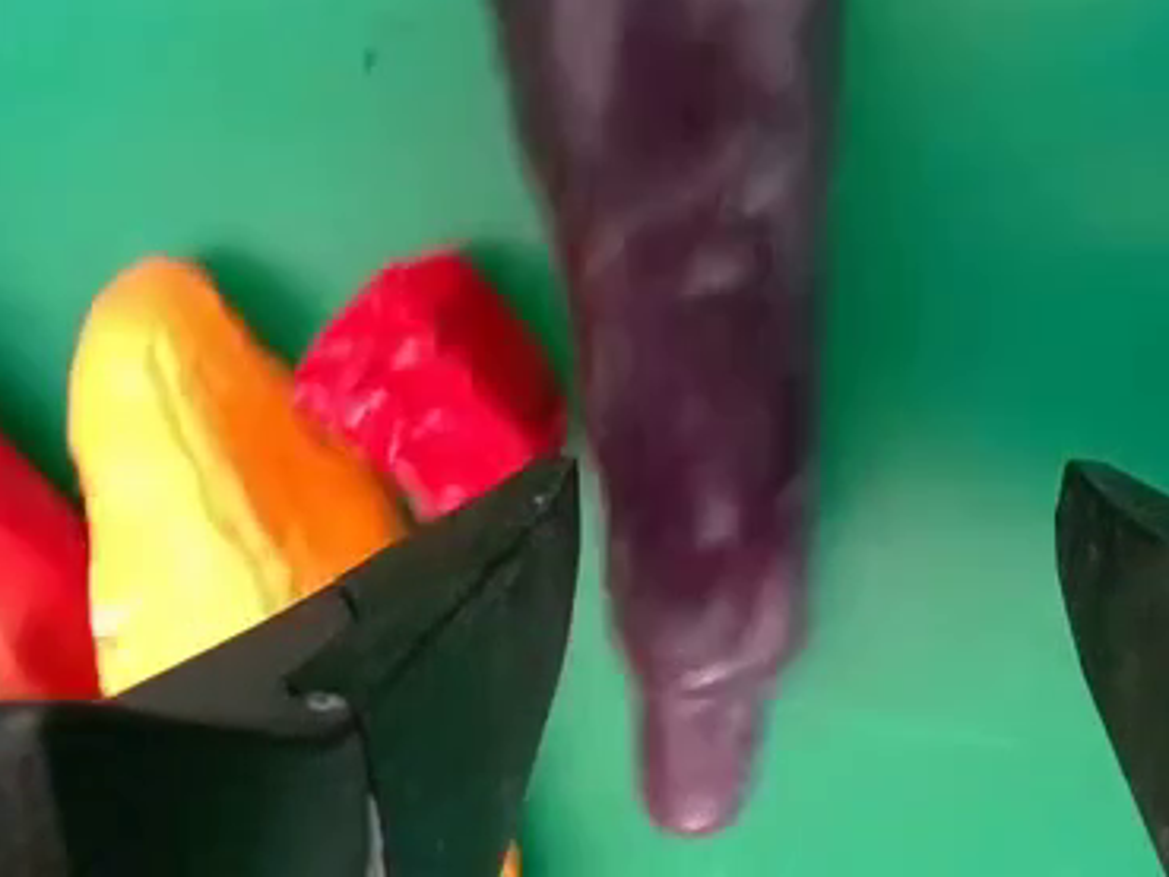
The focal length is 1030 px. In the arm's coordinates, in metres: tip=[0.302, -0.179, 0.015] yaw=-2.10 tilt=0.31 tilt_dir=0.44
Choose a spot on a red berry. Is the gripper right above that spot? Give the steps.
Red berry: pixel (438, 372)
Spot straight below the gripper: (864, 426)
Error right in the picture ≈ -0.049 m
Error up in the picture ≈ 0.010 m
Picture right, in the arm's axes = (cos(yaw), sin(yaw)) = (cos(-2.10), sin(-2.10)) = (-0.505, -0.863)
Picture up, in the arm's axes = (-sin(yaw), cos(yaw)) = (0.863, -0.505)
Move = error right × picture right + error up × picture up = -0.049 × (-0.505, -0.863) + 0.010 × (0.863, -0.505) = (0.033, 0.037) m
Target = tip + move = (0.302, -0.179) + (0.033, 0.037) = (0.335, -0.142) m
Length of the move = √(0.033² + 0.037²) = 0.050 m
Lined up (within 0.02 m)? 0.050 ≥ 0.02, so no
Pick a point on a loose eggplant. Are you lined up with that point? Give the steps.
Loose eggplant: pixel (660, 280)
Spot straight below the gripper: (864, 426)
Error right in the picture ≈ -0.017 m
Error up in the picture ≈ 0.024 m
Picture right, in the arm's axes = (cos(yaw), sin(yaw)) = (cos(-2.10), sin(-2.10)) = (-0.505, -0.863)
Picture up, in the arm's axes = (-sin(yaw), cos(yaw)) = (0.863, -0.505)
Move = error right × picture right + error up × picture up = -0.017 × (-0.505, -0.863) + 0.024 × (0.863, -0.505) = (0.029, 0.003) m
Target = tip + move = (0.302, -0.179) + (0.029, 0.003) = (0.331, -0.176) m
Length of the move = √(0.029² + 0.003²) = 0.029 m
Lined up (within 0.02 m)? 0.029 ≥ 0.02, so no
